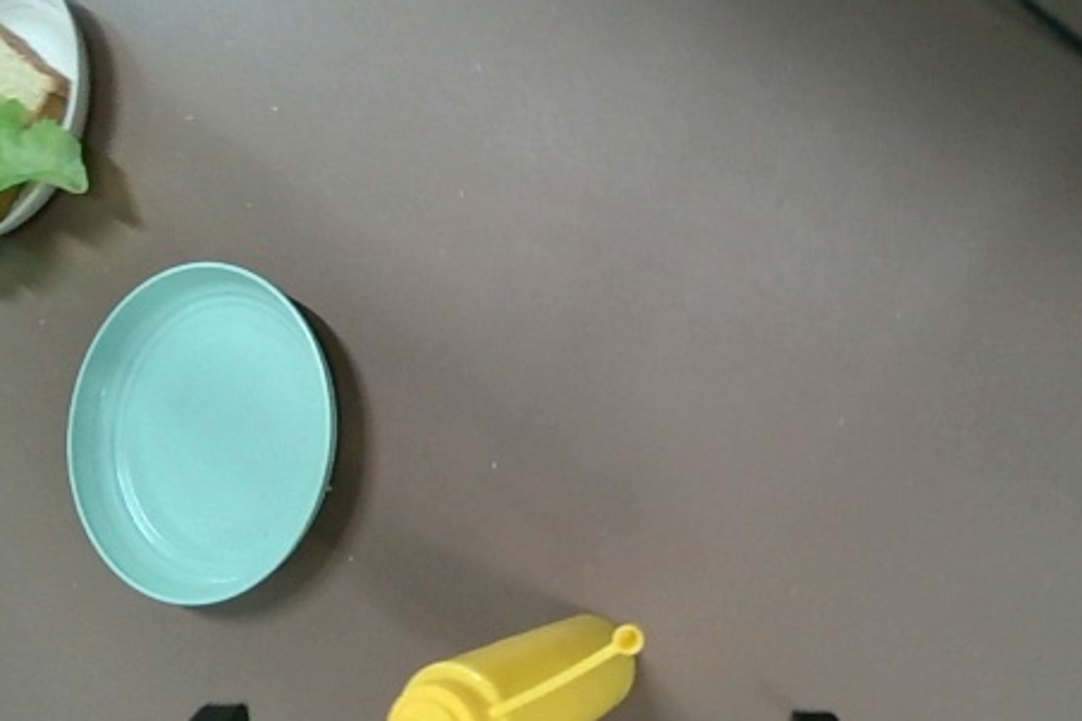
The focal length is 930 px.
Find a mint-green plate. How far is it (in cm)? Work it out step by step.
Pixel: (204, 428)
Edges: (180, 601), (223, 263)
Size in pixels = √((223 − 180)² + (601 − 263)²) = 341 px
Real size ≈ 19.7 cm
Depth = focal length × real size / size in pixels = 930 × 19.7 / 341 = 53.7 cm
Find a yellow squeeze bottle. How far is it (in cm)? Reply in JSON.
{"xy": [483, 712], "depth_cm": 32.5}
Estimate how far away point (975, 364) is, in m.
0.406
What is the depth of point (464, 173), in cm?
51.0
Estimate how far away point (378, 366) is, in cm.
52.0
